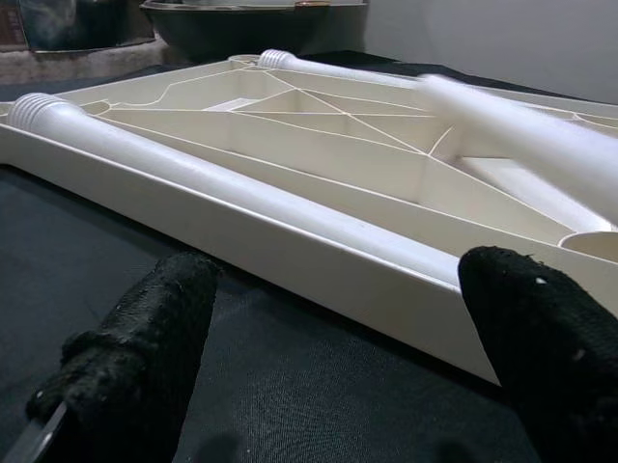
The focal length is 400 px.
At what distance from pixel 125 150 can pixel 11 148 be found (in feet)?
0.404

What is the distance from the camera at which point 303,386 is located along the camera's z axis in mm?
144

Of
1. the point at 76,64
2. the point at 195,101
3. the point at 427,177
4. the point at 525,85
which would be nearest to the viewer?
the point at 427,177

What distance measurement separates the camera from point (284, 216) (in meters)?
0.175

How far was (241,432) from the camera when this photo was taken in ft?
0.424

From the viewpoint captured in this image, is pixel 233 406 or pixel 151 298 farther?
pixel 233 406

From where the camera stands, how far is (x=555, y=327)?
0.212 ft

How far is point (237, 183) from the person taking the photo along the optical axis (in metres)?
0.199

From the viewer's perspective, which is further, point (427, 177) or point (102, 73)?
point (102, 73)

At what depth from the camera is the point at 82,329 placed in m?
0.165

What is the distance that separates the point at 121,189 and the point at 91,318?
0.082m

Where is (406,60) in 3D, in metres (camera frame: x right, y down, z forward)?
(0.189, -0.345, 0.802)

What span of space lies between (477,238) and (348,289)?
0.061 m

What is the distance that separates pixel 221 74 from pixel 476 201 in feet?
1.155

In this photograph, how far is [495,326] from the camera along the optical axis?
3.26 inches

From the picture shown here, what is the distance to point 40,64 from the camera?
0.812 m

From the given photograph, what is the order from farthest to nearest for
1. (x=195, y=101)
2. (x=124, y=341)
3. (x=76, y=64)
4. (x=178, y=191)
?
(x=76, y=64)
(x=195, y=101)
(x=178, y=191)
(x=124, y=341)

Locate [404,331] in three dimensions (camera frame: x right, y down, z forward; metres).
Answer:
(0.036, 0.040, 0.154)

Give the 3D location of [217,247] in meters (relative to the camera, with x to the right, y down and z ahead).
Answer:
(-0.047, 0.009, 0.192)

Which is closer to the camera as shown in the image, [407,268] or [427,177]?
[407,268]

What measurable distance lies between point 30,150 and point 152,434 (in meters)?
0.283

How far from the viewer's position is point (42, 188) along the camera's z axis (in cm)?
27.2

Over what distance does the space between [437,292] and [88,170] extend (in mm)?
213
